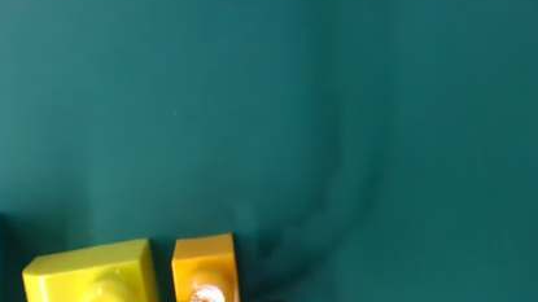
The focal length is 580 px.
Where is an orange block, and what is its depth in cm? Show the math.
Position in the image: (205, 272)
Opposite edges: (175, 287), (236, 280)
Span in the image = √((236 − 175)² + (287 − 280)²) = 61 px
Physical span ≈ 3.1 cm
Distance from the camera = focal length × physical span / span in the image = 580 × 3.1 / 61 = 29.5 cm
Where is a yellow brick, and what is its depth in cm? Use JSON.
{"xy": [90, 285], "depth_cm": 27.7}
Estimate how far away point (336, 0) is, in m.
0.309
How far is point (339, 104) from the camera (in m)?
0.317
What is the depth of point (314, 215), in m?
0.326
